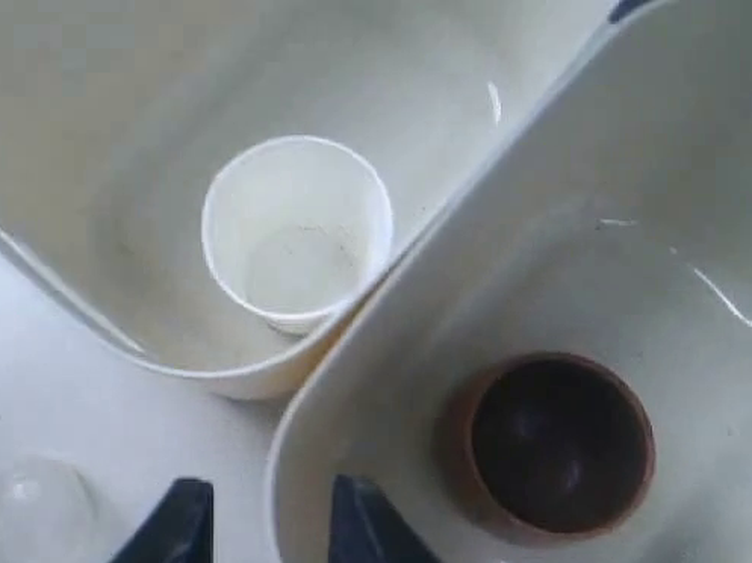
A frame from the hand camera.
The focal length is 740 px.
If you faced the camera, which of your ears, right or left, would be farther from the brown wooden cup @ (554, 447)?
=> right
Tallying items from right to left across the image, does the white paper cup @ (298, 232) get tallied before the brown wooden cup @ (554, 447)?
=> no
